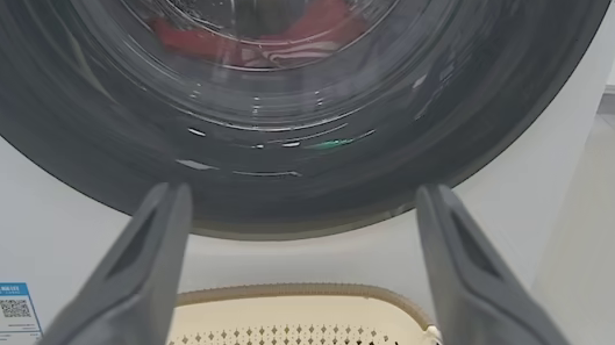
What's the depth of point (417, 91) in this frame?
409 millimetres, roughly.
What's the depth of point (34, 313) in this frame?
545 millimetres, roughly.
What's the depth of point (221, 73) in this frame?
468 millimetres, roughly.
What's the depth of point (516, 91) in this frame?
389 millimetres, roughly.
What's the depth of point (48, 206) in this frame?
466 millimetres, roughly.
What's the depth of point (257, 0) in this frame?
438 millimetres, roughly.
